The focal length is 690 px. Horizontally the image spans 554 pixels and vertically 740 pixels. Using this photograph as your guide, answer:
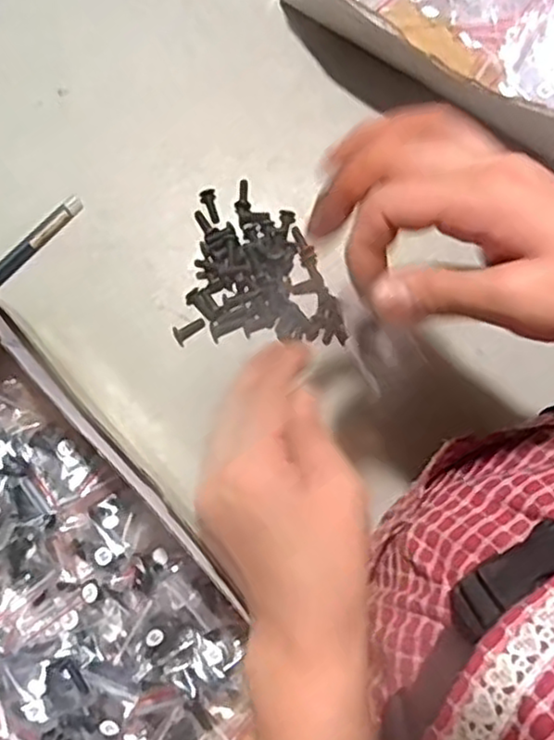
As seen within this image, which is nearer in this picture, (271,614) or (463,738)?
(463,738)

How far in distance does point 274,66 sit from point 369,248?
26.6 centimetres

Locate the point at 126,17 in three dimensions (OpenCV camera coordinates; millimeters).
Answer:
(-110, -259, 504)

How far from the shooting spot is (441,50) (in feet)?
1.649

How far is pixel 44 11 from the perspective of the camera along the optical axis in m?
0.502

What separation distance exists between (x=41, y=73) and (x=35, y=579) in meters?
0.349

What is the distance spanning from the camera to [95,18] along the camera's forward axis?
0.502 metres

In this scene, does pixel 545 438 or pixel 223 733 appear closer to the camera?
pixel 545 438

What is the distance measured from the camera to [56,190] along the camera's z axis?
479 millimetres

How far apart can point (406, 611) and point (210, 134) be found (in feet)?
1.117

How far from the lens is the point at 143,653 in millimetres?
403

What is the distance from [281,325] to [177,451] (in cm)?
10.8

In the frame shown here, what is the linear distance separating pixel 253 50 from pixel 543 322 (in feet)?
1.110

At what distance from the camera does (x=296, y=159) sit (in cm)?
49.0

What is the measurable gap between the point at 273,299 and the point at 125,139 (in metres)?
0.158

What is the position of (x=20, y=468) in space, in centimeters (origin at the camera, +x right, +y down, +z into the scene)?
(-15.5, 6.0, 42.0)

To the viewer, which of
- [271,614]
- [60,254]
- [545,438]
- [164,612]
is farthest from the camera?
[60,254]

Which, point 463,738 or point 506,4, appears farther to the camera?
point 506,4

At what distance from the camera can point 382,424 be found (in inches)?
17.77

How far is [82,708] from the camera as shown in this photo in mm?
390

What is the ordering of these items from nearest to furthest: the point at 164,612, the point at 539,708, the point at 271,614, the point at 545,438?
the point at 539,708, the point at 271,614, the point at 545,438, the point at 164,612

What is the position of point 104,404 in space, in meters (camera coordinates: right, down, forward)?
(-0.115, 0.023, 0.461)

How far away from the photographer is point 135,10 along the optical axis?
0.505 m
